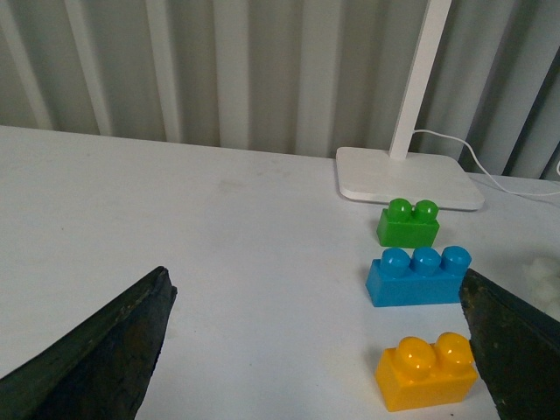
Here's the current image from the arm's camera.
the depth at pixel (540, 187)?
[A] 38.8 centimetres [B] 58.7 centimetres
[B]
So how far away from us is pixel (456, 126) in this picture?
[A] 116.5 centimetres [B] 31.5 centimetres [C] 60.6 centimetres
[C]
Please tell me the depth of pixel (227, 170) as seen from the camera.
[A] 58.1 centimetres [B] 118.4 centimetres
[A]
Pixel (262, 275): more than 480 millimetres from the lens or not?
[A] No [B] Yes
[A]
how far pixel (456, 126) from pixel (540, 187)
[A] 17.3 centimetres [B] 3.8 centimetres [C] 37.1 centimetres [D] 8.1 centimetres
[A]
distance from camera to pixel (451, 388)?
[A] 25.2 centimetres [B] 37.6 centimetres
[A]
